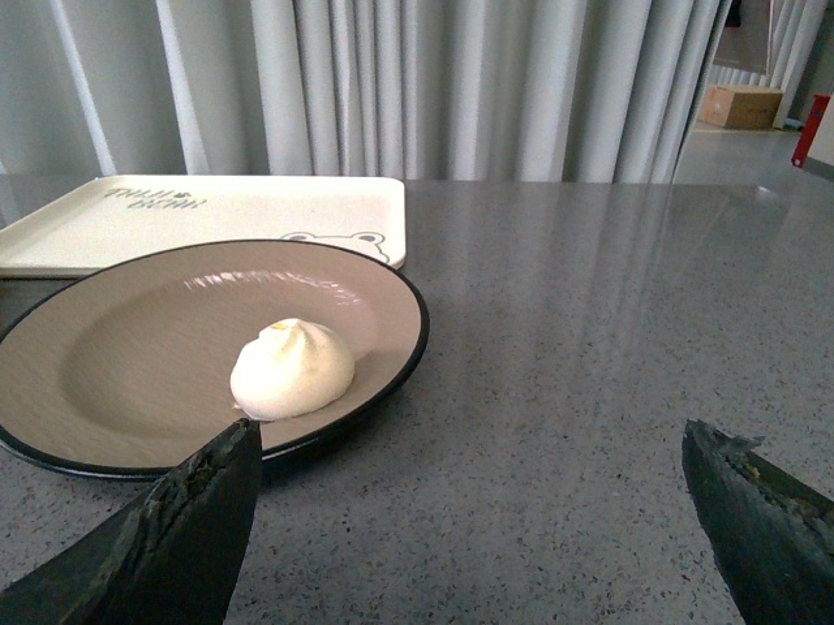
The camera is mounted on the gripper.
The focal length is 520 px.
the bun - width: 6.0cm
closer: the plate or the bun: the bun
